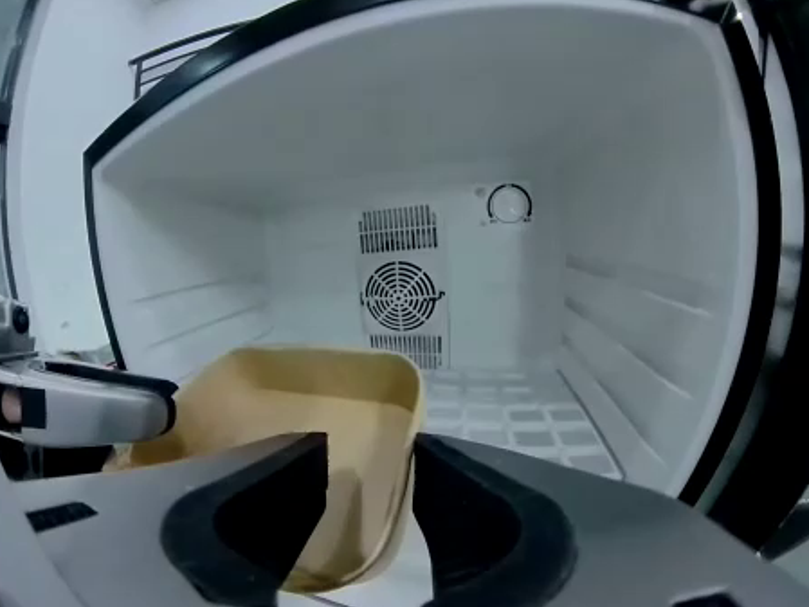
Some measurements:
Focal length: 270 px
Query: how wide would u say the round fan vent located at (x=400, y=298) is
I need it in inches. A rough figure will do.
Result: 3
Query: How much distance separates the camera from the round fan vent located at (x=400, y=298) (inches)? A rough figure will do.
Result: 12
